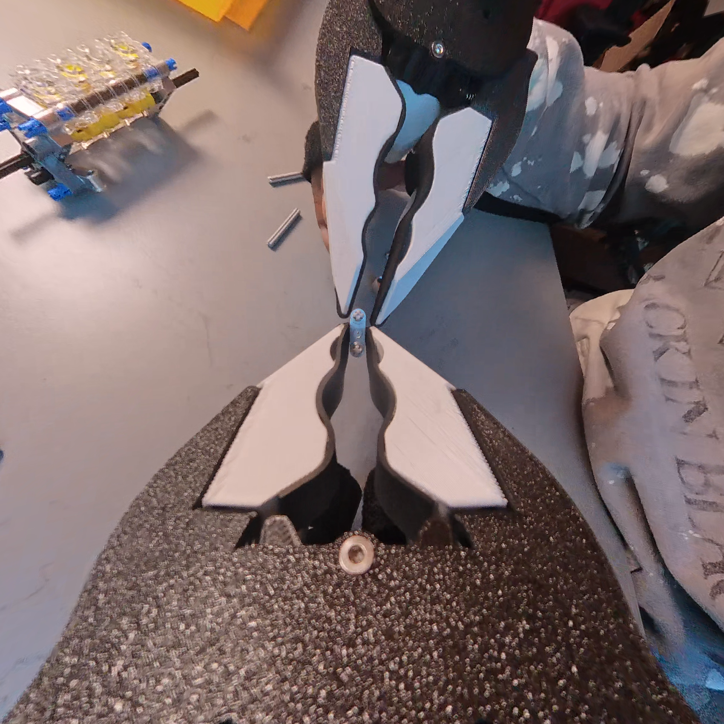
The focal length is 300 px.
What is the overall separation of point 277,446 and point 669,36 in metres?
3.252

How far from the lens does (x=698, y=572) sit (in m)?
0.179

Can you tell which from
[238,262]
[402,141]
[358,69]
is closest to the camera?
[358,69]

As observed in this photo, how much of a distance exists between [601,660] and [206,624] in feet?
0.181

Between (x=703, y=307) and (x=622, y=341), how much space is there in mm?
49

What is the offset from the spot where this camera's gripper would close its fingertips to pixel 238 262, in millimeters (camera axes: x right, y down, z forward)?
(-77, -47, 37)

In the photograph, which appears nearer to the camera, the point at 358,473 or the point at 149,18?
the point at 358,473

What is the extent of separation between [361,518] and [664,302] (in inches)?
11.24

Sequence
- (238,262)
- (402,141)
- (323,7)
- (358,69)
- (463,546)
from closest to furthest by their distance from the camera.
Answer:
1. (463,546)
2. (358,69)
3. (402,141)
4. (238,262)
5. (323,7)

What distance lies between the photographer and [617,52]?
1974 millimetres

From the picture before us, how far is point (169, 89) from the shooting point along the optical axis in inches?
7.12

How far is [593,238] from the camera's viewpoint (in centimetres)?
43.2

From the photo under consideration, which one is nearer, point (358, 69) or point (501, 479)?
point (501, 479)

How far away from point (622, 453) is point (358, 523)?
18.7 cm

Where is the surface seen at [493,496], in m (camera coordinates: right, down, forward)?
(0.028, 0.029, 0.066)

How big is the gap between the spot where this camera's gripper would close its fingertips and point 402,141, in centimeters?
10.5

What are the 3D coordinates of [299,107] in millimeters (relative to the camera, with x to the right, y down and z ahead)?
(-53, -218, 260)

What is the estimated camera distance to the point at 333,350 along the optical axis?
0.378ft

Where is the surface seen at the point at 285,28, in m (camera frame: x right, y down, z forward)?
(-0.073, -0.317, 0.289)

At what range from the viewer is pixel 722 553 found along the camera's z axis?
0.576 ft

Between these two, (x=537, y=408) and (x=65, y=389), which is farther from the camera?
(x=537, y=408)

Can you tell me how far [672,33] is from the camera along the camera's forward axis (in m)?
1.825

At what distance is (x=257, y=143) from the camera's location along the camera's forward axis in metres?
0.228

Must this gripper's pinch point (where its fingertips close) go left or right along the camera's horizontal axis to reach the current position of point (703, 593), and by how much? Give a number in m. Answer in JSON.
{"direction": "right", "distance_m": 0.197}

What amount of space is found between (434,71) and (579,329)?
27.7 cm

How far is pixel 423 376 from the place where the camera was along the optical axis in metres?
0.102

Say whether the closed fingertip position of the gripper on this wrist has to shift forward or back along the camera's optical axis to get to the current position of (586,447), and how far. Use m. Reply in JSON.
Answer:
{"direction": "forward", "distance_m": 0.092}
